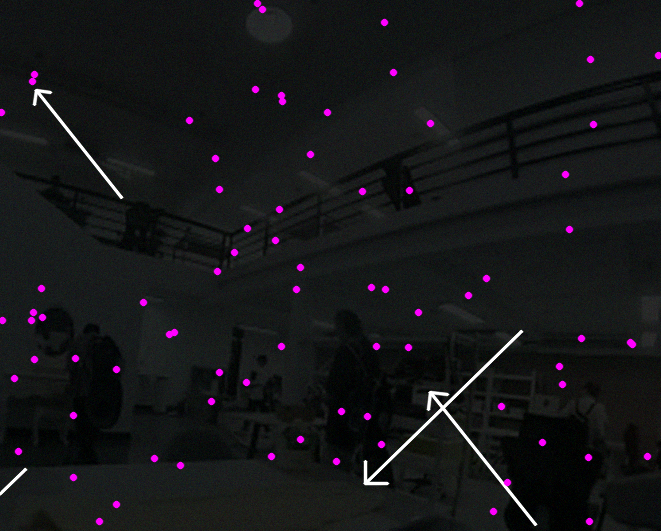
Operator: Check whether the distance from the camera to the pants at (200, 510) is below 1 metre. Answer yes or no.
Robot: Yes
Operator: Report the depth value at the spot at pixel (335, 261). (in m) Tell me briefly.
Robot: Estimated at 4.21 metres.
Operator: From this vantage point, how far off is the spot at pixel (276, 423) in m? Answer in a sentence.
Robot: Its depth is about 2.21 metres.
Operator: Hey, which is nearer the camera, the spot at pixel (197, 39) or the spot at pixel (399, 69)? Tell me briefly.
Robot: The spot at pixel (399, 69), it seems.
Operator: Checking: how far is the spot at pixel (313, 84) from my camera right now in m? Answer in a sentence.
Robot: The depth is 5.37 metres.
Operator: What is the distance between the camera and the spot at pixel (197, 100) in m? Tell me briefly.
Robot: 6.40 metres, roughly.
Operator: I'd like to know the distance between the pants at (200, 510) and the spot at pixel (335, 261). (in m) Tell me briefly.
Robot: About 3.64 metres.
